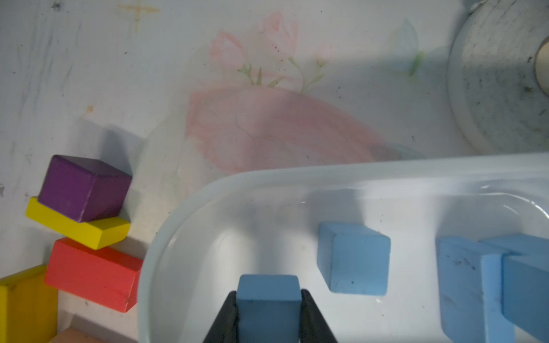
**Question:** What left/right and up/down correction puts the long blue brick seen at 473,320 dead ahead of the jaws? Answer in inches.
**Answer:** Right by 4.3 inches and down by 0.8 inches

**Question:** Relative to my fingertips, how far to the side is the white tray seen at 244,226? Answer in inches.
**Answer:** Left by 0.6 inches

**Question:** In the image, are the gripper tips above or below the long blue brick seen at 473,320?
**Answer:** Above

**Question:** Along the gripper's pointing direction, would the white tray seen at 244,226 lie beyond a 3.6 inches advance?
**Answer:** Nope

